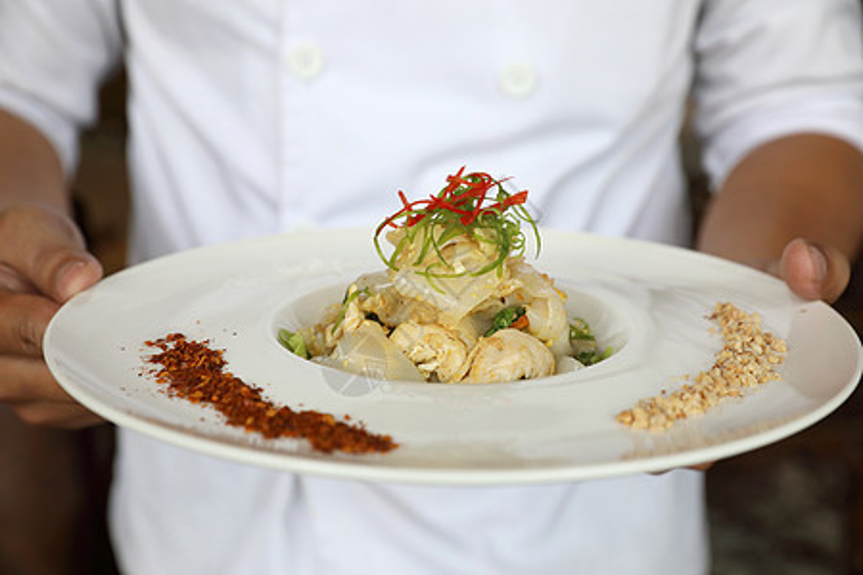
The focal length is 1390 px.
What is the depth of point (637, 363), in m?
0.482
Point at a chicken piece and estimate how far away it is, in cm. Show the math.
Pixel: (509, 359)
Opposite edges: (468, 363), (553, 355)
Size in the image = √((553 − 468)² + (363 − 355)²) = 85 px
Actual size ≈ 3.0 cm
Depth = focal length × actual size ÷ size in the image = 1390 × 3.0 ÷ 85 = 49.1 cm
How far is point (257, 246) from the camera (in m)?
0.575
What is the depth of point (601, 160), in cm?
68.2
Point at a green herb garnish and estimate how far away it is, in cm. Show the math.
Pixel: (461, 219)
Opposite edges: (374, 242), (526, 209)
Size in the image = √((526 − 374)² + (242 − 209)²) = 156 px
Actual size ≈ 5.9 cm
Depth = focal length × actual size ÷ size in the image = 1390 × 5.9 ÷ 156 = 52.6 cm
